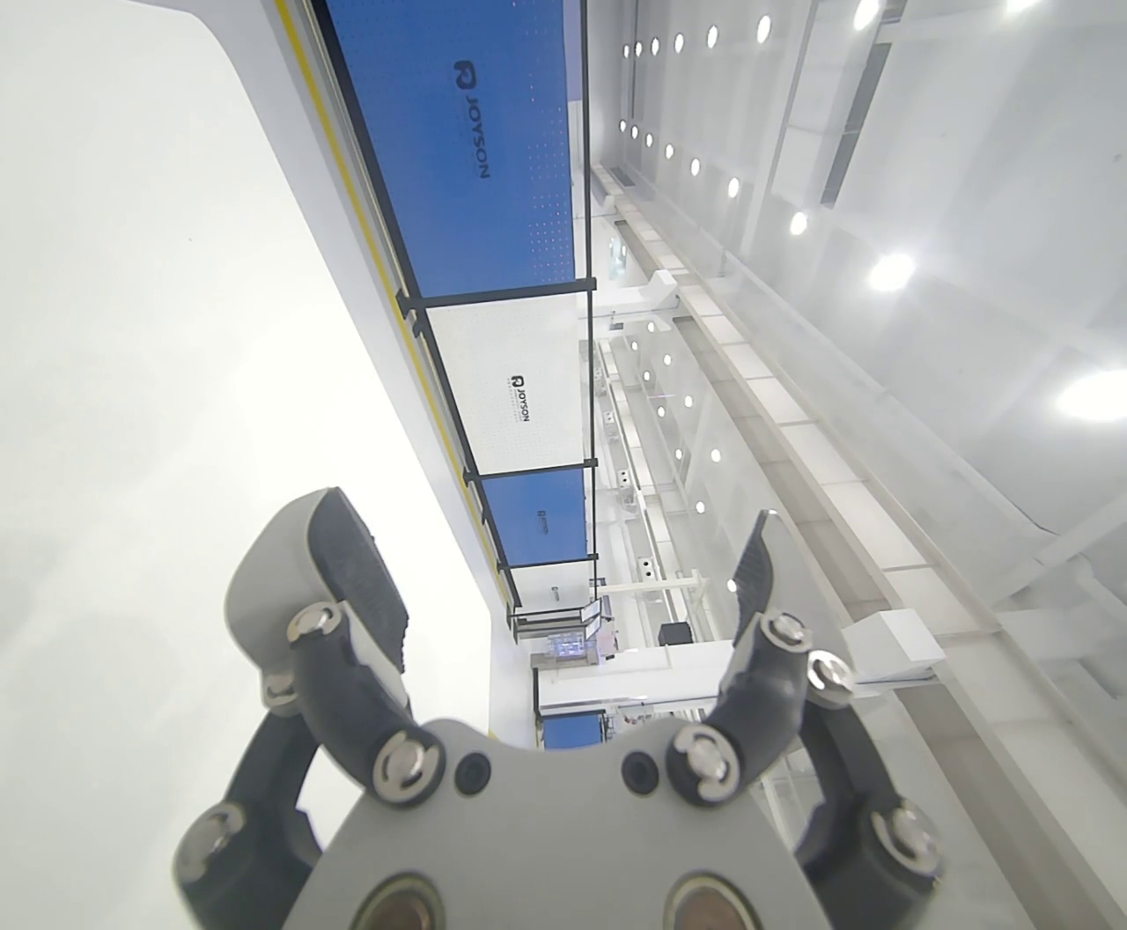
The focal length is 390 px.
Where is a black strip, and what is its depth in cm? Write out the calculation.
Location: (577, 285)
Edges: (408, 304), (596, 283)
Size in the image = sqrt((596 - 408)^2 + (304 - 283)^2) = 189 px
True size: about 81.4 cm
Depth = focal length * true size / size in the image = 390 * 81.4 / 189 = 168.0 cm
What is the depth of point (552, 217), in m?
1.509
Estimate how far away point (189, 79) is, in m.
0.210
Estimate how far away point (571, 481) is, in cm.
240.8
